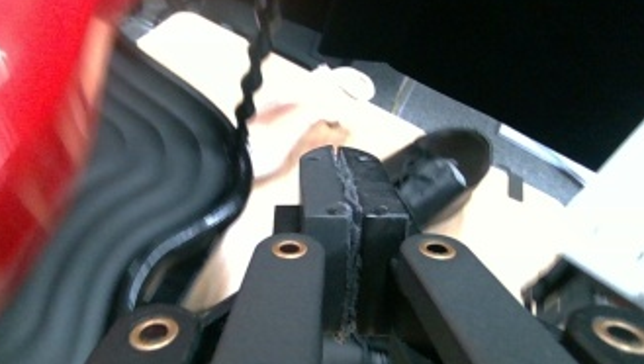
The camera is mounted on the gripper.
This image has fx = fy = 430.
- Compare point (x=175, y=38) with point (x=112, y=149): which one is closer to the camera?
= point (x=112, y=149)
- How far is point (x=112, y=149) located from point (x=509, y=165)? In millimeters, please.
= 1503
- If I'm looking through this camera, how far away is point (x=547, y=134)? In millimeters, please.
= 1435
- Point (x=607, y=30) or point (x=224, y=202): which one is farther away from the camera?
= point (x=607, y=30)
- Which one is less deep in the scene, point (x=633, y=71) or point (x=509, y=165)?
= point (x=633, y=71)
- How far is it from point (x=607, y=30) over to point (x=633, y=71)? In millimeters, please.
= 148
- From point (x=175, y=38), how far is point (x=547, y=134)? In millimeters, please.
= 1280
